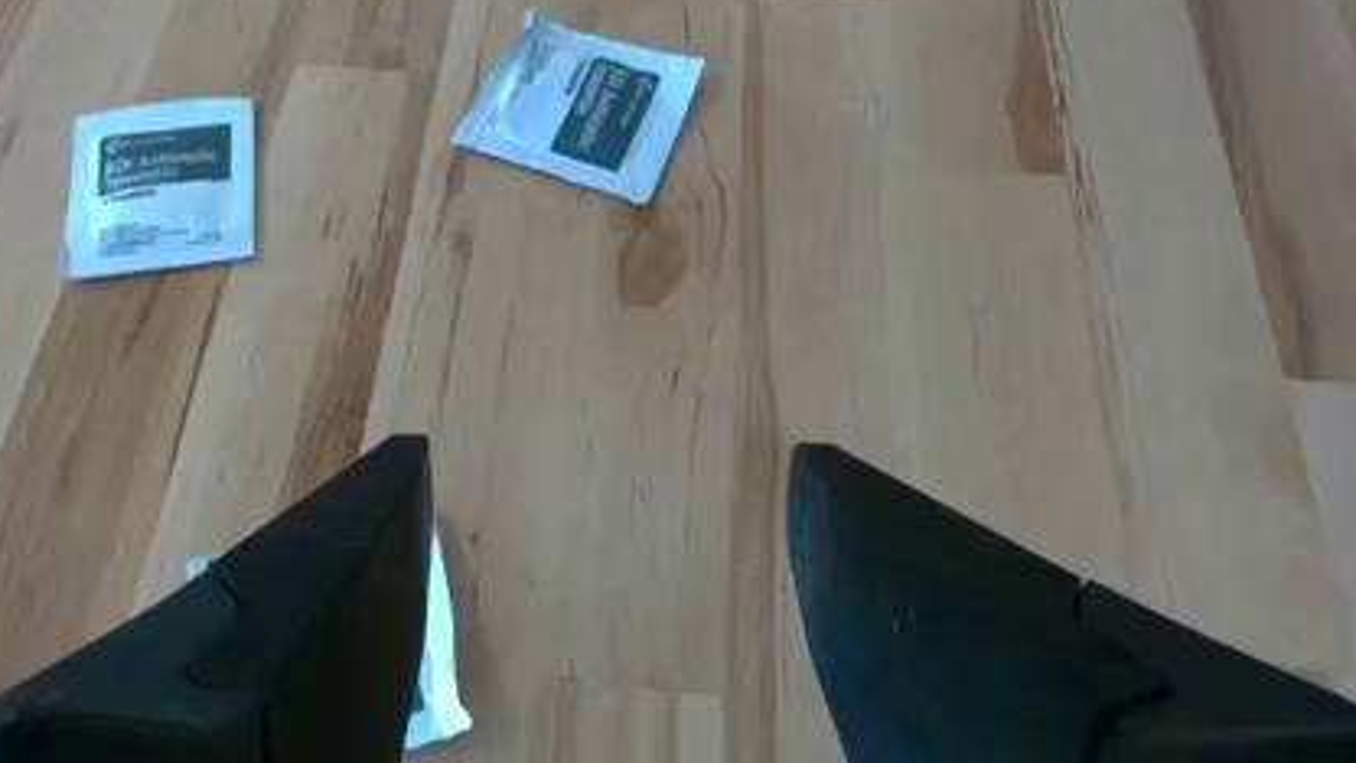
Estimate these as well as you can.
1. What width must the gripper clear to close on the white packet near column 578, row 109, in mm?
Around 58 millimetres across.
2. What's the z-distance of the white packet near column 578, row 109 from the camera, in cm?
Its depth is about 30.4 centimetres.
